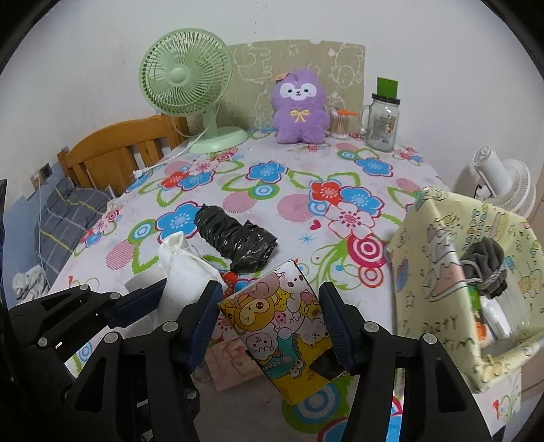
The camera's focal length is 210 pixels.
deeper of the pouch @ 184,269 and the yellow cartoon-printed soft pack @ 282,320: The pouch
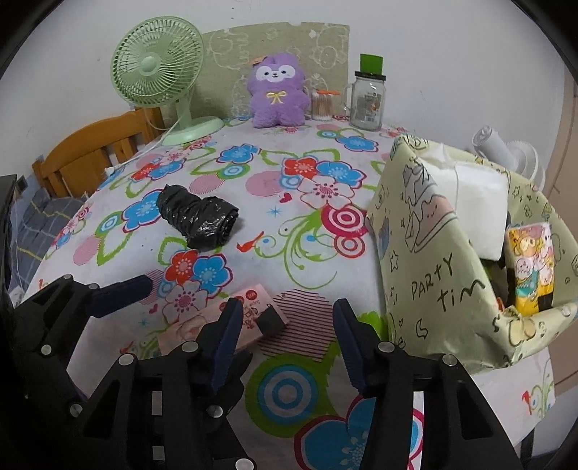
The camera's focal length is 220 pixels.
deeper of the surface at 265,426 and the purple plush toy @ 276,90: The purple plush toy @ 276,90
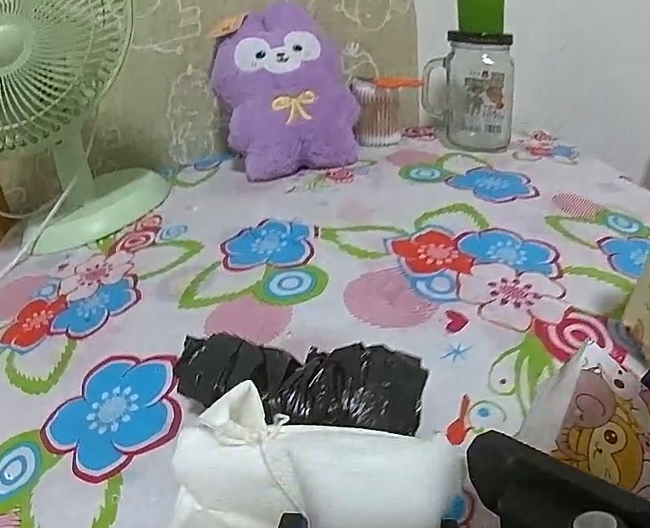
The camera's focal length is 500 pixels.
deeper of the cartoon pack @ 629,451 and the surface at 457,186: The surface at 457,186
